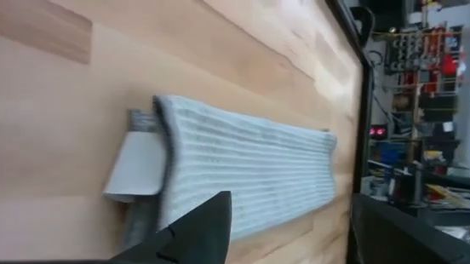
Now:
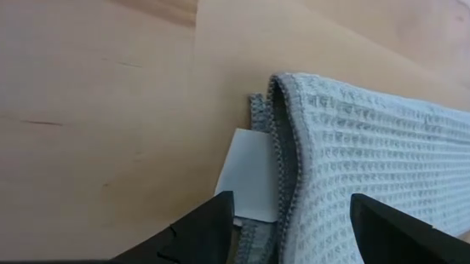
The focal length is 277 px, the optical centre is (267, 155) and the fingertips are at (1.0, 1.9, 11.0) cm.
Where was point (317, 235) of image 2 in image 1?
[183, 200]
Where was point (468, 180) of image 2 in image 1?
[301, 175]
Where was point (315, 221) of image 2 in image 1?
[184, 194]
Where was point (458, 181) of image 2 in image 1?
[293, 175]
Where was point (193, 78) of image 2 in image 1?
[88, 96]
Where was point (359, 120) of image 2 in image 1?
[212, 128]
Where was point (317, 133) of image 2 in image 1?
[183, 133]
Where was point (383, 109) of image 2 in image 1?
[230, 122]
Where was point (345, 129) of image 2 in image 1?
[202, 133]
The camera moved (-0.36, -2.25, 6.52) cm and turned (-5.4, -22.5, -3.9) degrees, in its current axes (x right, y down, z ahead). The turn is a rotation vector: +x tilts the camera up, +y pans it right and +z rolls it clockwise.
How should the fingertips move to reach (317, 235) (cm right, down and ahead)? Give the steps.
Same point in image 1: (183, 200)
Lens distortion: small
Without the rotation = (183, 200) rotated by (5.4, 22.5, 3.9) degrees = (293, 170)
Parallax in y = 170 − 235 = -65 px
Pixels from centre = 170 − 155 = 15 px
Depth = (focal length × move down − pixels from centre × move ahead) / parallax = (277 × (-2.25) − 15 × 6.52) / (-65) = (-623.25 − 97.8) / (-65) = -721.05 / (-65) = 11.1 cm
Right of the camera = (x − centre x) × depth / focal length = (317 − 267) × 11.1 / 277 = 2.0 cm
Down from the camera = (y − centre y) × depth / focal length = (235 − 155) × 11.1 / 277 = 3.2 cm
From the fingertips = (right, down, depth) − fingertips = (2.0, 3.2, 11.1) − (1.0, 1.9, 11.0) = (1.0, 1.3, 0.1) cm
Is that point where the fingertips would close? maybe
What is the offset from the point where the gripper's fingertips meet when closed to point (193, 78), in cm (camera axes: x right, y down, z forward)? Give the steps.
Same point in image 1: (88, 96)
Lens distortion: small
Without the rotation = (88, 96) rotated by (5.4, 22.5, 3.9) degrees = (218, 71)
Parallax in x = 218 − 193 = 25 px
Pixels from centre = 218 − 267 = -49 px
Depth = (focal length × move right − pixels from centre × move ahead) / parallax = (277 × (-0.36) − (-49) × 6.52) / 25 = (-99.72 − (-319.48)) / 25 = 219.76 / 25 = 8.8 cm
Right of the camera = (x − centre x) × depth / focal length = (193 − 267) × 8.8 / 277 = -2.4 cm
Down from the camera = (y − centre y) × depth / focal length = (78 − 155) × 8.8 / 277 = -2.4 cm
From the fingertips = (right, down, depth) − fingertips = (-2.4, -2.4, 8.8) − (1.0, 1.9, 11.0) = (-3.4, -4.3, -2.2) cm
Is that point where the fingertips would close? no
